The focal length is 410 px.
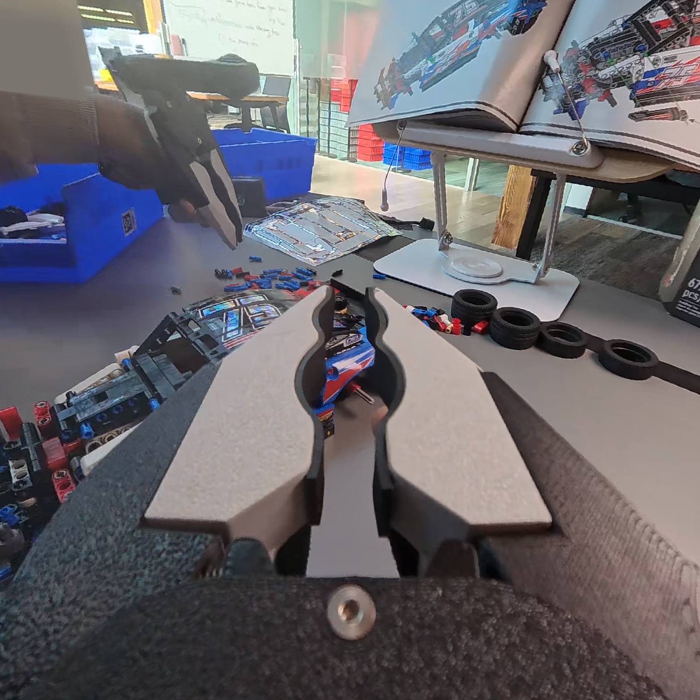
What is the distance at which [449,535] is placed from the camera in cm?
6.8

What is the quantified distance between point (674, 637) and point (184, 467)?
0.244ft

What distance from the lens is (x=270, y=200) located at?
2.536 feet

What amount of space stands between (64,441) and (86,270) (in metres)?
0.286

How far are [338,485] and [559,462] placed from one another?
183mm

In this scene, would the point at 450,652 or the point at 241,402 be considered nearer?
the point at 450,652

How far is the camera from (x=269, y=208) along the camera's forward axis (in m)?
0.680

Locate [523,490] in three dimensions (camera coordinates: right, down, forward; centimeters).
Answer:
(2.9, 2.3, 7.0)

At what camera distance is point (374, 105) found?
456 millimetres

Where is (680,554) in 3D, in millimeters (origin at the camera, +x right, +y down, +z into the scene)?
(169, 103, 213)

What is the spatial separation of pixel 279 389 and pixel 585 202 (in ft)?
13.385

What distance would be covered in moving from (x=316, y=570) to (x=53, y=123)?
1.344 feet

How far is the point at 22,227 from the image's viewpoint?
1.718 ft

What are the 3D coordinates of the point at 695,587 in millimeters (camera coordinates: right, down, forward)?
(164, 112, 198)

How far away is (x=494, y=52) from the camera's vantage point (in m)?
0.343

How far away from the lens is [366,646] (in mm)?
49

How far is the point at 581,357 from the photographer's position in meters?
0.364

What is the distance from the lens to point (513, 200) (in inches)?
97.18

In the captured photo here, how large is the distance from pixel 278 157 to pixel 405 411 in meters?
0.762

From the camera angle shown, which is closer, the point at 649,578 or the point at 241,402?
the point at 649,578
